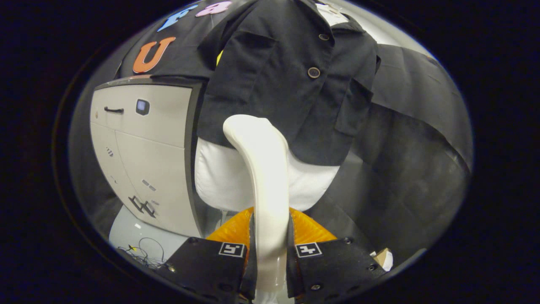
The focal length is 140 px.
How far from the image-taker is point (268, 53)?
0.567 ft

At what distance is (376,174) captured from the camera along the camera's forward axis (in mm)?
607

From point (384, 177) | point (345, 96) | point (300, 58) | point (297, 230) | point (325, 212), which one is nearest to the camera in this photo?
point (297, 230)

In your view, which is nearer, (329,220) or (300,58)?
(300,58)

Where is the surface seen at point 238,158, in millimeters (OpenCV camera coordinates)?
(-62, 9, 231)

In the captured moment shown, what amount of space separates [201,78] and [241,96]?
83 mm

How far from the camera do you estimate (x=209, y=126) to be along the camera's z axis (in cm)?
20.6

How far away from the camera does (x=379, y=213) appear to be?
509mm

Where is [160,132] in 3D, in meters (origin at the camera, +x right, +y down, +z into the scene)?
(-0.225, -0.048, 0.196)

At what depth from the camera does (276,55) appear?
6.97 inches

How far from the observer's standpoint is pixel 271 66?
186 millimetres

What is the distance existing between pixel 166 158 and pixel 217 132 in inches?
6.15

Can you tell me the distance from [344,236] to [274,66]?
109.5cm

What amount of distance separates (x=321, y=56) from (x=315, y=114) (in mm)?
145

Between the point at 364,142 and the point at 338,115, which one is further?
the point at 364,142

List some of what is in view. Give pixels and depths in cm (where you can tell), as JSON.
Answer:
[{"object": "white padded form", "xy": [220, 177]}, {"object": "black short-sleeved button-front shirt", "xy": [274, 80], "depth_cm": 19.9}, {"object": "garment steamer", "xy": [263, 177]}, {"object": "small square black-and-white marker", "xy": [231, 249], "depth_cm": 5.9}, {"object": "pale grey cabinet", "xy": [143, 164]}, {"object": "short dark handle", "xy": [118, 111]}]

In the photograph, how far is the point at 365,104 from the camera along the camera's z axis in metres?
0.245

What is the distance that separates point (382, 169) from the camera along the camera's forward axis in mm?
579
